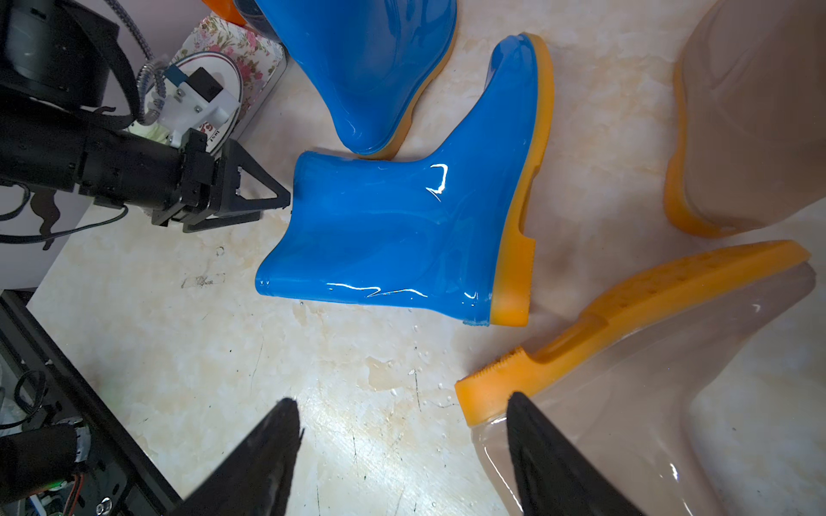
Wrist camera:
how much further forward from the fingertips to the blue rain boot @ <402, 233>
(in centimetres)
The blue rain boot @ <402, 233> is 19.0 cm ahead.

Is the closest approach of the TCP's axis to the blue rain boot @ <402, 233> within 1 cm?
no

